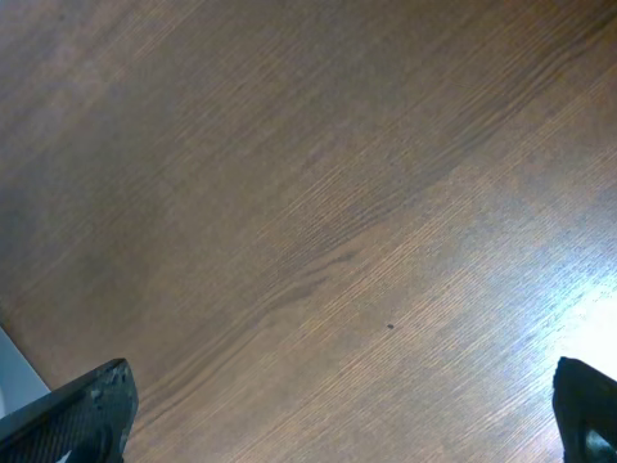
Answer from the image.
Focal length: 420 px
1. Tell me how far into the scene the spot at (1, 317) sits, measured from the camera. Give it in inches. Digits only.
16.5
2. Could you check if the spot at (166, 172) is closer to the camera than 9 inches? Reply YES or NO.
NO
3. Say the depth of the spot at (219, 77). Give it in inches. Digits only.
15.6
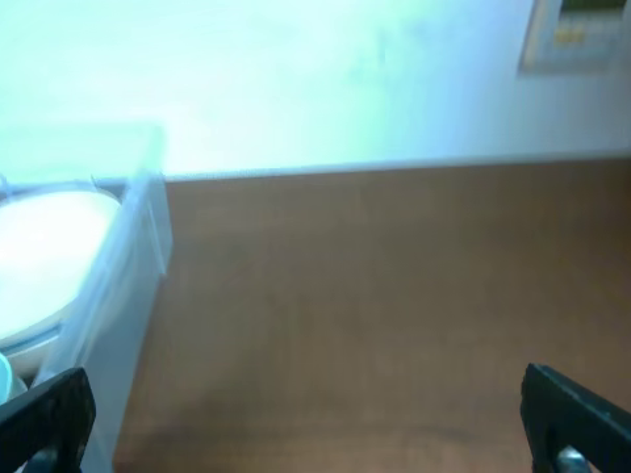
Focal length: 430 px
4. Tell me how far into the scene the spot at (45, 154) sits, measured from the camera. Give it in inches. Digits only.
16.4
5. Could you check if the spot at (418, 339) is closer to the camera than 33 inches? Reply YES or NO.
YES
6. Say the depth of the spot at (543, 386). Give it in inches. Digits only.
3.3
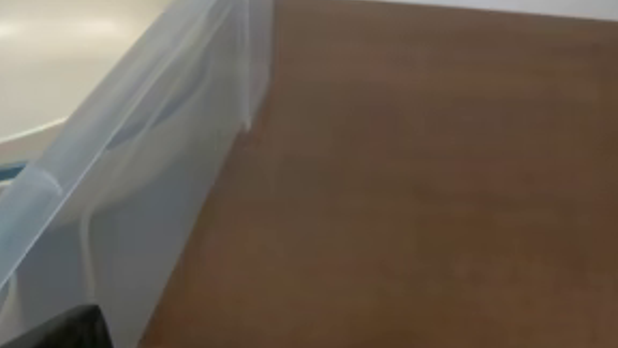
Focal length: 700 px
7. Tell me how far into the scene the spot at (503, 306) sits, measured from the camera. Give it in inches. Digits only.
12.7
8. Could you check if the spot at (357, 37) is closer to the camera than 45 inches? Reply YES or NO.
YES
9. Say the depth of the spot at (406, 310). Give it in inches. Digits only.
12.8
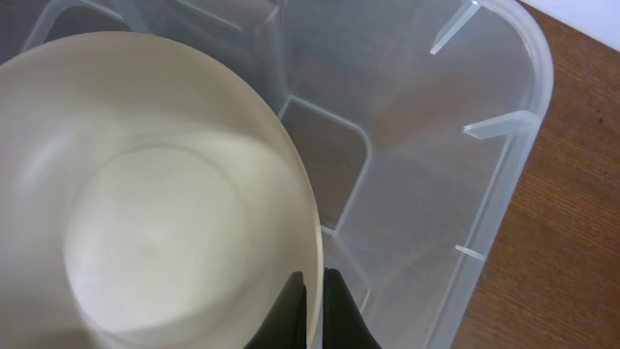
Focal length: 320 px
10. Tell me how far into the scene the spot at (98, 211) sits, measured from the camera. Give it in inches. Digits only.
7.1
11. Could you check if the spot at (170, 197) is closer to the camera than 20 inches? Reply YES or NO.
YES
12. Say the depth of the spot at (32, 205). Give it in inches. Digits only.
6.8
